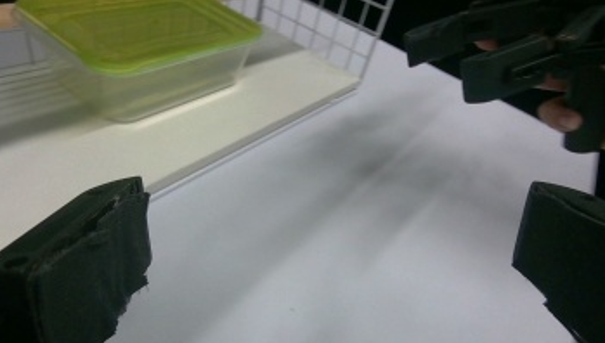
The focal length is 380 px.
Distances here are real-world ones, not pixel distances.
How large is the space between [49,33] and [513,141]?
0.448 m

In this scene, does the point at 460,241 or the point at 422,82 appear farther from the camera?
the point at 422,82

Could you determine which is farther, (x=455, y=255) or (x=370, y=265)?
(x=455, y=255)

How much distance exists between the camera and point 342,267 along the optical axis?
23.2 centimetres

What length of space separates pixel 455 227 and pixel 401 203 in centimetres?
4.4

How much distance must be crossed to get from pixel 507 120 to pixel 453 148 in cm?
13.8

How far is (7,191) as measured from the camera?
0.634 feet

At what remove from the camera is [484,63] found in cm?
18.5

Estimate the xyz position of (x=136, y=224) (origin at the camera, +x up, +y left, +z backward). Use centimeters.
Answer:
(-1.1, 3.6, -7.9)

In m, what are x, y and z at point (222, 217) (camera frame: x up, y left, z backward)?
(-0.029, 0.051, -0.238)

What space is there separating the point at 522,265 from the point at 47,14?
0.971 feet

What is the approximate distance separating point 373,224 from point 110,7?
257mm

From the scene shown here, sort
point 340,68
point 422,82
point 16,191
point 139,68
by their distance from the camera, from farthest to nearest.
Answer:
point 422,82 → point 340,68 → point 139,68 → point 16,191

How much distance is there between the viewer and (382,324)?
0.683 feet

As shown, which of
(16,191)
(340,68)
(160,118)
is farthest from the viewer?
(340,68)

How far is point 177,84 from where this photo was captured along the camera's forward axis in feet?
0.886

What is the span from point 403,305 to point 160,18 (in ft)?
0.909

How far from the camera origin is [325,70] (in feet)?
1.329

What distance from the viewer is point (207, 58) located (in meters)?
0.277

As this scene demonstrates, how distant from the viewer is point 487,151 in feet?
1.300

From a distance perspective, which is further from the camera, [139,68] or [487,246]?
[487,246]

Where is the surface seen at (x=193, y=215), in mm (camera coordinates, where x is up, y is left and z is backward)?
(-28, 68, -232)

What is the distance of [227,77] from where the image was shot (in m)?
0.316
